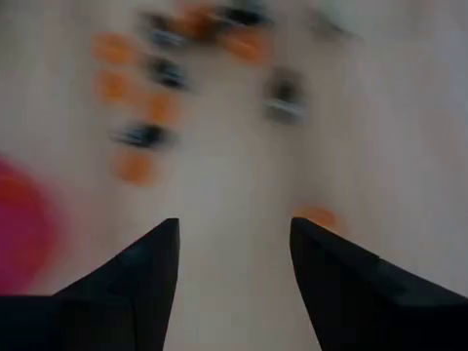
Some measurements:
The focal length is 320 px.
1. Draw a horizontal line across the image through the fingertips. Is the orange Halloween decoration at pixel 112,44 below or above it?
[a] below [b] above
b
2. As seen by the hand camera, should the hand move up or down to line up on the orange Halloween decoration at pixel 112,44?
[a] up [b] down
a
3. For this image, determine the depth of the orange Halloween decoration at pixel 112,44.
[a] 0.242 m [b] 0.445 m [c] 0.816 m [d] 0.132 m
a
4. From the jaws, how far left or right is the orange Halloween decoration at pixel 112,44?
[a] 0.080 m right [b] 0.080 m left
b
